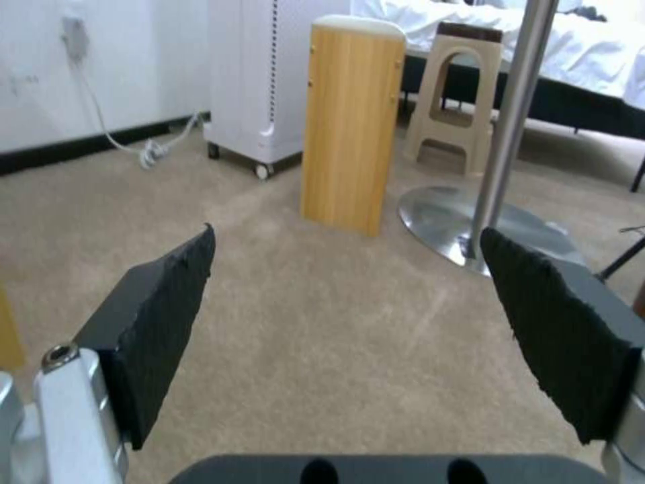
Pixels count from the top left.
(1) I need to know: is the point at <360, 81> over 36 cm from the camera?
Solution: Yep.
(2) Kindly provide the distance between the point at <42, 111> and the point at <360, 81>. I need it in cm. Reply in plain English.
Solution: approx 101.2 cm
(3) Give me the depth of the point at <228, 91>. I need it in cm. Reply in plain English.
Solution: 114.9 cm, roughly.
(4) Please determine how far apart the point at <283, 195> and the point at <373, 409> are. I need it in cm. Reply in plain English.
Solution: About 70.0 cm apart.
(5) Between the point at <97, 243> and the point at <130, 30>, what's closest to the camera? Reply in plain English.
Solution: The point at <97, 243> is in front.
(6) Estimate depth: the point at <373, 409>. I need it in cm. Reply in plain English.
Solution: Looks like 50.9 cm.
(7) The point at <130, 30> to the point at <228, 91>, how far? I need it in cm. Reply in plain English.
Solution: About 44.0 cm.
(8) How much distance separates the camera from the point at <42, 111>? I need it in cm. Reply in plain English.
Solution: About 102.8 cm from the camera.
